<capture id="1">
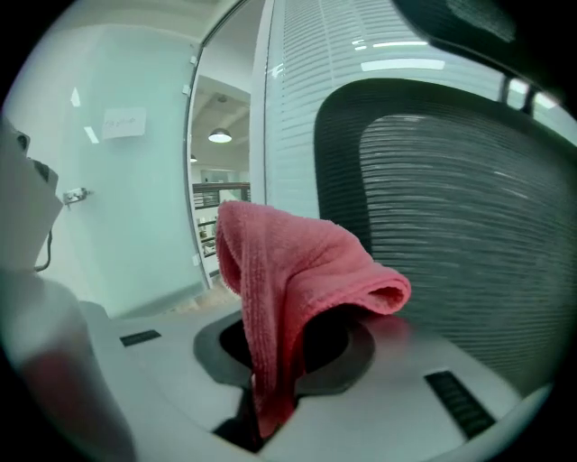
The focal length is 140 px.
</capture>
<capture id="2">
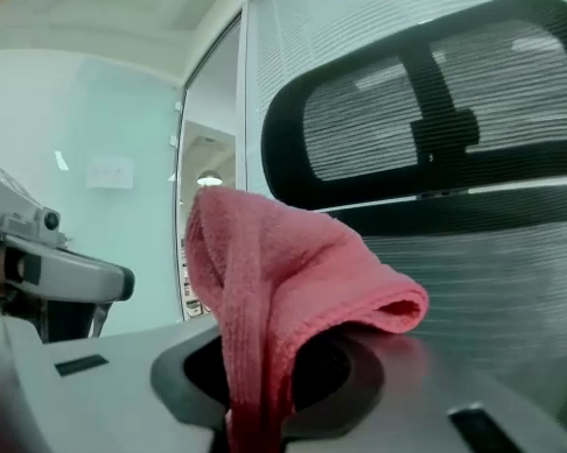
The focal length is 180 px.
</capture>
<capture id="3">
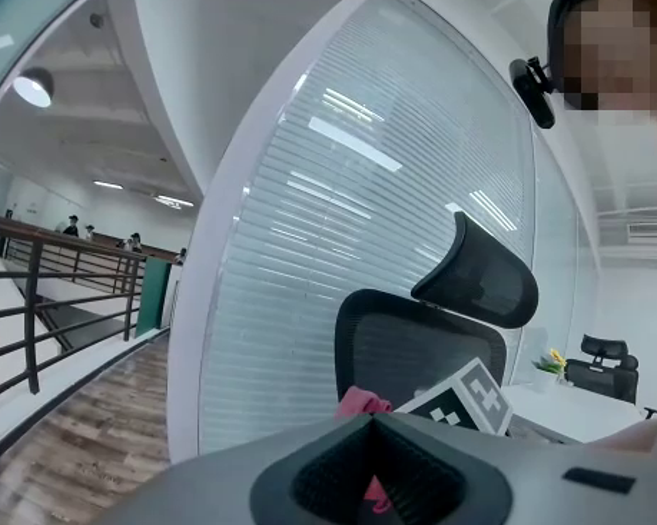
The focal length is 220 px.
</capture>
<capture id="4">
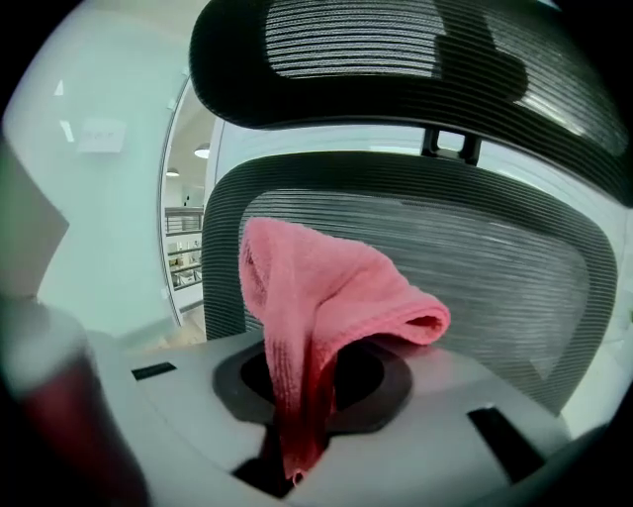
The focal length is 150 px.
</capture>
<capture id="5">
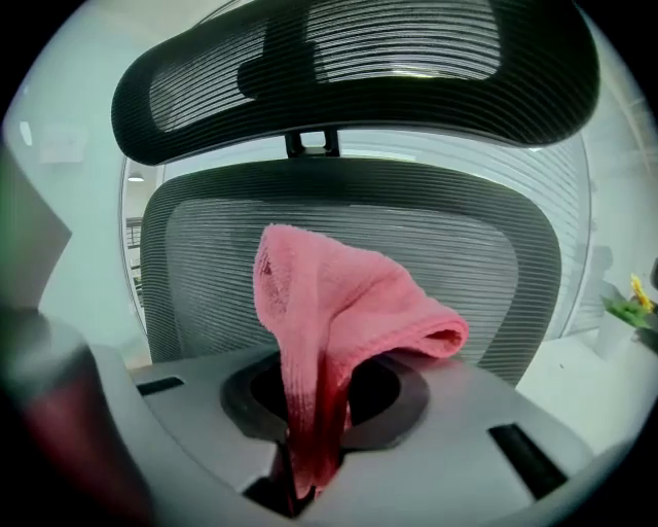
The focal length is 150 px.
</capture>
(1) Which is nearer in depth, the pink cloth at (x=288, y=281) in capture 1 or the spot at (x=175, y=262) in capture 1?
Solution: pink cloth at (x=288, y=281) in capture 1
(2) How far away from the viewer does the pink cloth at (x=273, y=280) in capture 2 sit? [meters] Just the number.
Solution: 0.08
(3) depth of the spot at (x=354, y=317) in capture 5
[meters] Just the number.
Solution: 0.07
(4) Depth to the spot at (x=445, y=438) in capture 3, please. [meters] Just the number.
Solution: 0.06
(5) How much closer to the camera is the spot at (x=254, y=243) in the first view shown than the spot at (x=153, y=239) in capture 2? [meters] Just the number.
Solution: 0.92
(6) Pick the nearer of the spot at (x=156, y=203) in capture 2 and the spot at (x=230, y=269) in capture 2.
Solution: spot at (x=230, y=269) in capture 2
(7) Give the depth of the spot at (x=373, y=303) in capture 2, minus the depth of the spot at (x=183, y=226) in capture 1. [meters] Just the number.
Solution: -0.80
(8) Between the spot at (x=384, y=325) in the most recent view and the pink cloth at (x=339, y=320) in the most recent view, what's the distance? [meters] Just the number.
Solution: 0.02
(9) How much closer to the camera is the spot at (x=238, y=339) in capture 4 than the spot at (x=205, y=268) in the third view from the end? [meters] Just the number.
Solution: 0.26
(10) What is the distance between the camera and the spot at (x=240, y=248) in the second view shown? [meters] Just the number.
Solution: 0.07
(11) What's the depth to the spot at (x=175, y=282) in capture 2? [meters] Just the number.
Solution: 1.08
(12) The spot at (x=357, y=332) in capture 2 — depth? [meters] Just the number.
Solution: 0.07
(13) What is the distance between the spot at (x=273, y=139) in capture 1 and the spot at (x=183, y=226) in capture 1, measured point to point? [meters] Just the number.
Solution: 0.99
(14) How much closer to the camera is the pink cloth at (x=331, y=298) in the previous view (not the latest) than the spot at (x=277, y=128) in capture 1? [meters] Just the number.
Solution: 0.18
